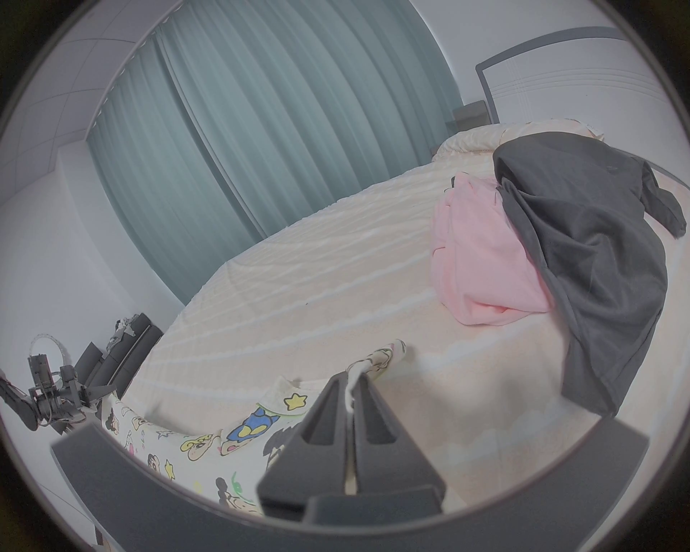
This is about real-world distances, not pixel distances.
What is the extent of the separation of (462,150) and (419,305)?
2.766ft

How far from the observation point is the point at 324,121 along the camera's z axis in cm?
94.5

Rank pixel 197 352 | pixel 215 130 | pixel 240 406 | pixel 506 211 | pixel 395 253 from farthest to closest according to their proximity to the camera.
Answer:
pixel 215 130, pixel 197 352, pixel 395 253, pixel 240 406, pixel 506 211

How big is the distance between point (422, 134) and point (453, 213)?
4.151 feet

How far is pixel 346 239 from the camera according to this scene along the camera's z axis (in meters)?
0.441

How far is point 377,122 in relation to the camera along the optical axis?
0.943 meters

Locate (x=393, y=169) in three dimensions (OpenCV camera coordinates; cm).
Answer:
(32.9, -70.1, 110.4)

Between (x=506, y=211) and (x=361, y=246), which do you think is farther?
(x=361, y=246)

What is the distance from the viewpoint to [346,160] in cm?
107.7

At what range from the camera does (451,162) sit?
614mm

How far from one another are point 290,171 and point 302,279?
3.469ft

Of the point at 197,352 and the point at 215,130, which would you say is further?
the point at 215,130

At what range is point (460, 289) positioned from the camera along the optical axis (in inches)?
5.80

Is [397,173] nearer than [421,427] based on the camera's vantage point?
No

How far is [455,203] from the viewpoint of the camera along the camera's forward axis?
7.43 inches

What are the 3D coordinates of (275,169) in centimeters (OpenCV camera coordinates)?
(-45.9, -72.1, 110.5)

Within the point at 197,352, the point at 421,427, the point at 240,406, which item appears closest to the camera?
the point at 421,427

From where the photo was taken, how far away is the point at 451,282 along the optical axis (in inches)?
6.54

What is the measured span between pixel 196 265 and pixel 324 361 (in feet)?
6.471

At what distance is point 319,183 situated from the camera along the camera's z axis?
45.67 inches

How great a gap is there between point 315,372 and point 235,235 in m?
1.511

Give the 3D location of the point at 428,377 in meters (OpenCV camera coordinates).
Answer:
(0.069, 0.082, 0.131)

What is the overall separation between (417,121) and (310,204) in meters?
0.927
